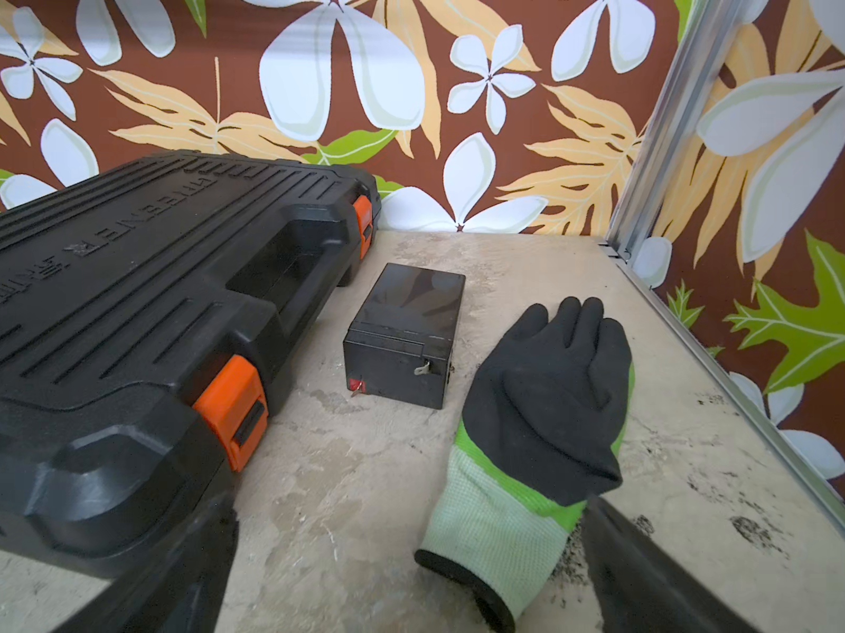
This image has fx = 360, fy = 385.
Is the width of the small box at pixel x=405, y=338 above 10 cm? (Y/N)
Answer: N
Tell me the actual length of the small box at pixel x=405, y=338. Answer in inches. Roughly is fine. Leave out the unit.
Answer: 4
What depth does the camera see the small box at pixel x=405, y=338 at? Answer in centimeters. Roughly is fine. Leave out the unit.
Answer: 23
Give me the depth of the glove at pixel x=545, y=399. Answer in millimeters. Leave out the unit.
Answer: 229
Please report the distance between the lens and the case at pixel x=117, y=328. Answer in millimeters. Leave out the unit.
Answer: 184
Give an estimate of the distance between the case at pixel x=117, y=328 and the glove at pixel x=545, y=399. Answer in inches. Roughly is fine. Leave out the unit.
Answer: 10
